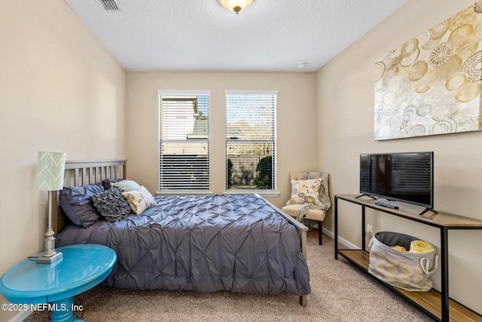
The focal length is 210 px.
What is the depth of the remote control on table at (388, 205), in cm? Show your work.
Edge pixels: (375, 203), (399, 208)
True span ≈ 23.6 cm
Span in pixels = √((399 - 375)² + (208 - 203)²) = 25 px
Depth = focal length × true span / span in pixels = 210 × 23.6 / 25 = 198.2 cm
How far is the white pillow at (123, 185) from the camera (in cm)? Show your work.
Edge pixels: (111, 185), (140, 185)
True span ≈ 37.3 cm
Span in pixels = 140 - 111 = 29 px
Depth = focal length × true span / span in pixels = 210 × 37.3 / 29 = 270.1 cm
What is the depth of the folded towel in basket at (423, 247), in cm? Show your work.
Edge pixels: (409, 247), (434, 248)
True span ≈ 22.9 cm
Span in pixels = √((434 - 409)² + (248 - 247)²) = 25 px
Depth = focal length × true span / span in pixels = 210 × 22.9 / 25 = 192.4 cm
